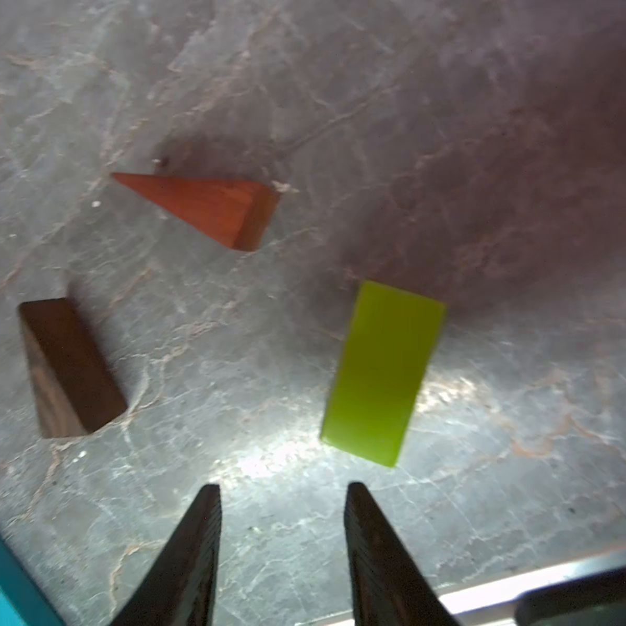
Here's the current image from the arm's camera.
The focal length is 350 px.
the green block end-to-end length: 0.06 m.
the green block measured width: 0.03 m.
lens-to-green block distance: 0.13 m.
